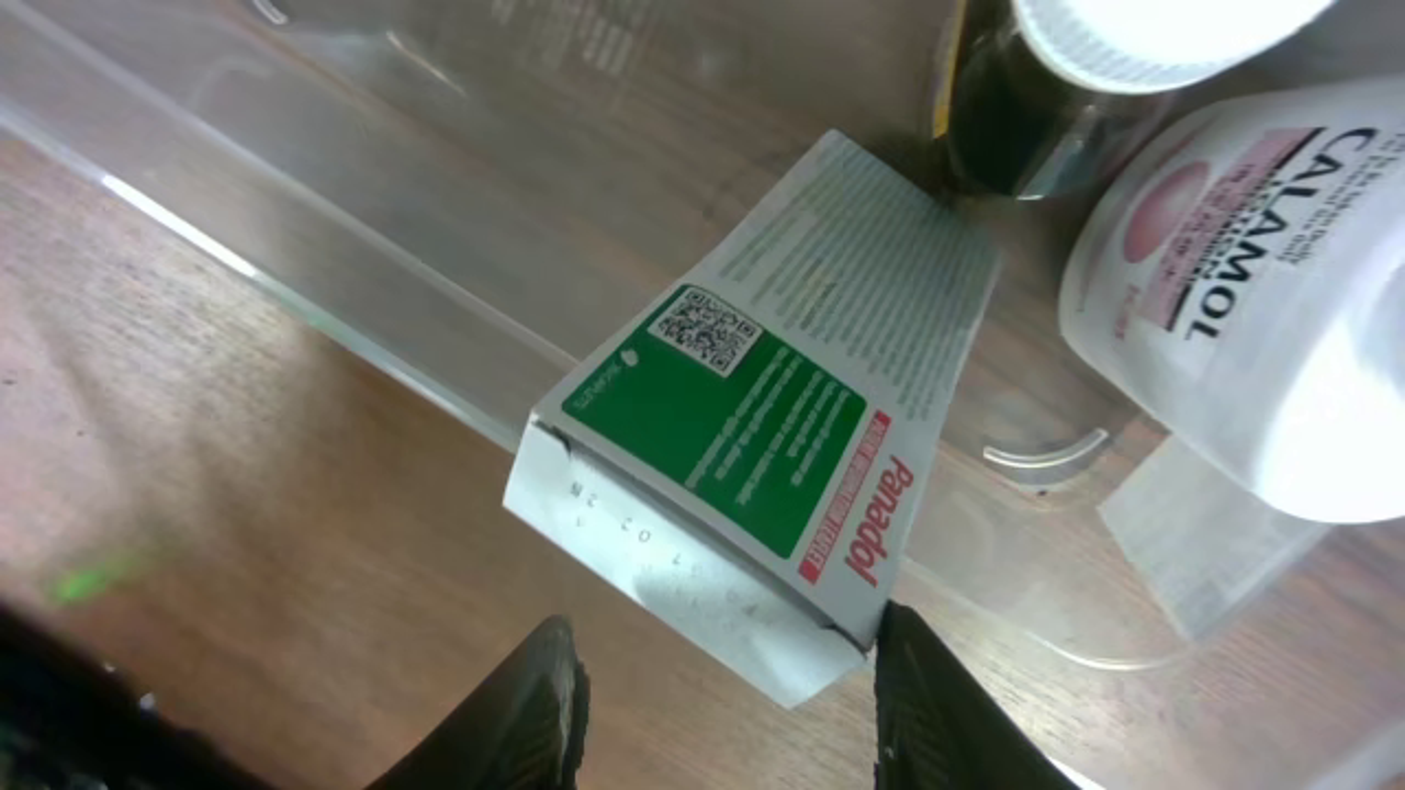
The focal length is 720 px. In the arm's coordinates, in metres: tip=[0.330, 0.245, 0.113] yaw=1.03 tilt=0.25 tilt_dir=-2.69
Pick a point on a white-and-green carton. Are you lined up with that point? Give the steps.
White-and-green carton: at (729, 450)
Going straight down, the gripper lands at: (698, 642)
Gap right in the picture ≈ 0.003 m
Gap up in the picture ≈ 0.025 m
Picture right, in the arm's axes = (cos(yaw), sin(yaw)) = (cos(1.03), sin(1.03)) = (0.515, 0.857)
Picture up, in the arm's axes = (-sin(yaw), cos(yaw)) = (-0.857, 0.515)
Move = gap right × picture right + gap up × picture up = 0.003 × (0.515, 0.857) + 0.025 × (-0.857, 0.515) = (-0.020, 0.015) m
Target = tip + move = (0.330, 0.245) + (-0.020, 0.015) = (0.310, 0.260) m
Length of the move = √((-0.020)² + 0.015²) = 0.025 m
Lined up (within 0.02 m)? 0.025 ≥ 0.02, so no
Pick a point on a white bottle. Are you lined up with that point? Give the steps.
White bottle: at (1232, 299)
Going straight down, the gripper lands at: (698, 642)
Gap right in the picture ≈ 0.073 m
Gap up in the picture ≈ 0.044 m
Picture right, in the arm's axes = (cos(yaw), sin(yaw)) = (cos(1.03), sin(1.03)) = (0.515, 0.857)
Picture up, in the arm's axes = (-sin(yaw), cos(yaw)) = (-0.857, 0.515)
Move = gap right × picture right + gap up × picture up = 0.073 × (0.515, 0.857) + 0.044 × (-0.857, 0.515) = (0.000, 0.085) m
Target = tip + move = (0.330, 0.245) + (0.000, 0.085) = (0.330, 0.330) m
Length of the move = √(0.000² + 0.085²) = 0.085 m
Lined up (within 0.02 m)? 0.085 ≥ 0.02, so no
